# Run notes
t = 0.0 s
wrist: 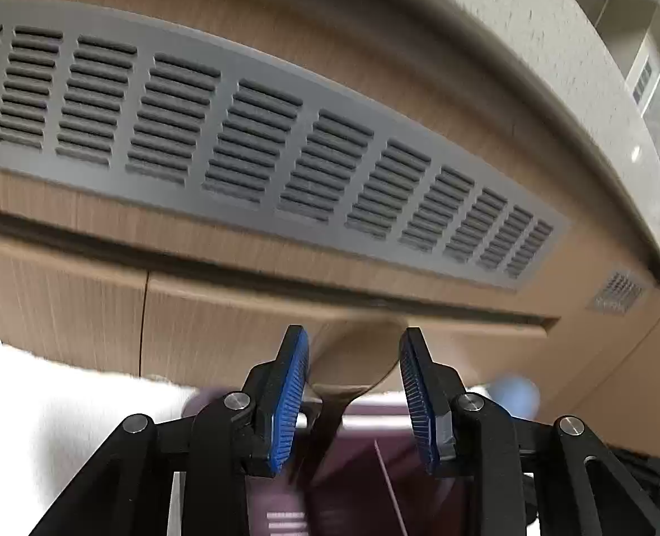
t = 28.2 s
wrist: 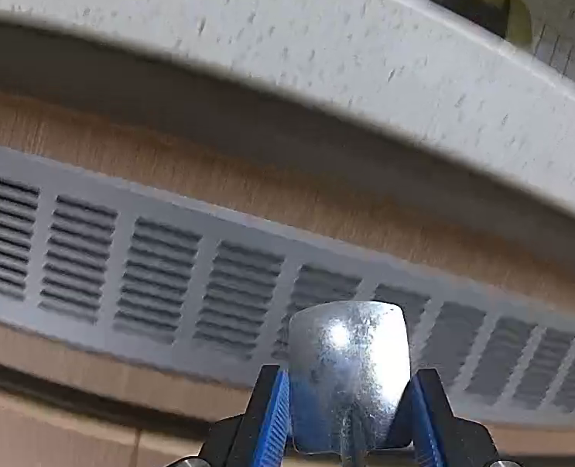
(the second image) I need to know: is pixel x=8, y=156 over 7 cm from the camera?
yes

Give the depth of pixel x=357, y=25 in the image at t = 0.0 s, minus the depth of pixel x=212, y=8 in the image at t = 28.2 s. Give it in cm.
-4.5 cm

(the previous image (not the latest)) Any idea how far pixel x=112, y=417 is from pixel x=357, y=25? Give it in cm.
27.0 cm

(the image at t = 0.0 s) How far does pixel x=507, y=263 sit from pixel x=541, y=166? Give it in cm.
8.2 cm

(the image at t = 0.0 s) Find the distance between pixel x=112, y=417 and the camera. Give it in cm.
18.9 cm

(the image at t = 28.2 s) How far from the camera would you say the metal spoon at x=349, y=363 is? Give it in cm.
12.7 cm

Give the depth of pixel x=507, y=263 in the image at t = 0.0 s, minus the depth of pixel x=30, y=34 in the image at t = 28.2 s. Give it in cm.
6.9 cm

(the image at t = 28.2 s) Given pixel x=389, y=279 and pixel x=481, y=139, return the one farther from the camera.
pixel x=389, y=279

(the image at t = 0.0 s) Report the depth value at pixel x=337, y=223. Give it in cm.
17.2 cm

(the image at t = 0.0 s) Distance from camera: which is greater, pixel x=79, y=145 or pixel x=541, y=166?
pixel x=541, y=166

